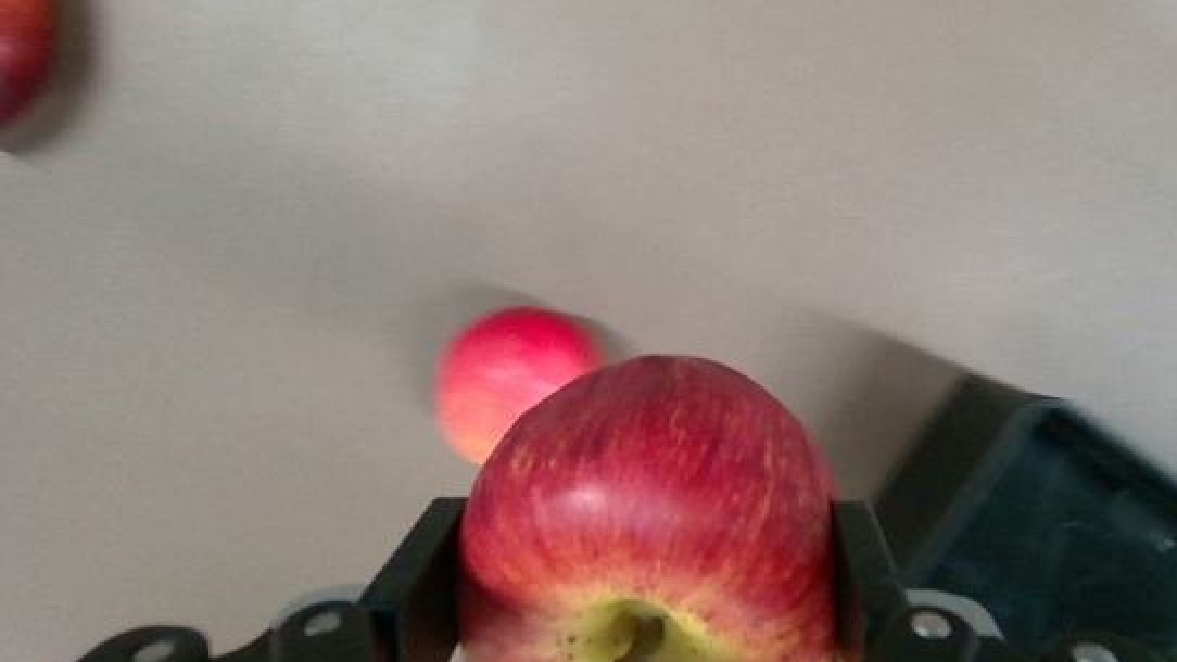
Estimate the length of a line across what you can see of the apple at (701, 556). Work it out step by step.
Actual size ≈ 6.2 cm
Edges: (461, 556), (832, 556)
Size in the image = 832 - 461 = 371 px
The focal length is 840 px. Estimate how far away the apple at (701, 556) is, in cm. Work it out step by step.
Depth = focal length · actual size / size in the image = 840 · 6.2 / 371 = 14.0 cm
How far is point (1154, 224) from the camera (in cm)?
42.9
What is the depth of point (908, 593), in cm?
13.2
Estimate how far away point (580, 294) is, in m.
0.433
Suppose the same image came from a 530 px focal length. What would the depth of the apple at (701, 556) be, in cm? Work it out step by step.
Depth = focal length · actual size / size in the image = 530 · 6.2 / 371 = 8.9 cm
